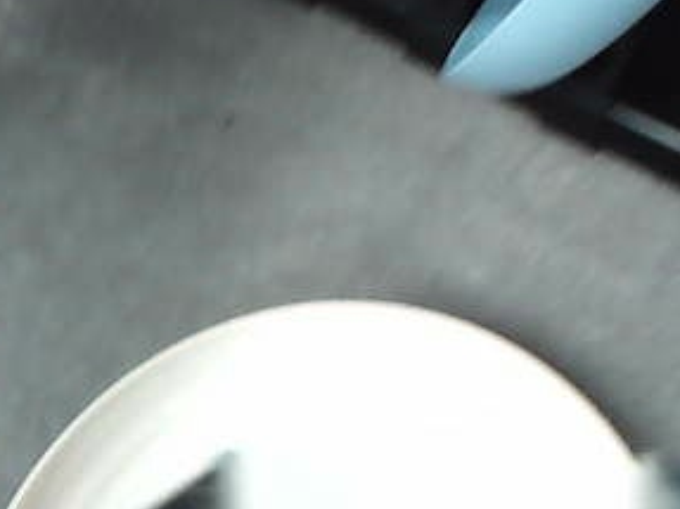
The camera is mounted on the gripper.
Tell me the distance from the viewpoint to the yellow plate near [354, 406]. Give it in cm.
32.6
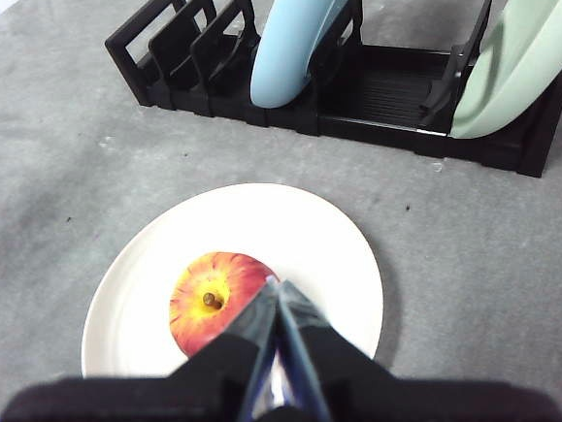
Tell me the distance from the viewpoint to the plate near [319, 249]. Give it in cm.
31.4
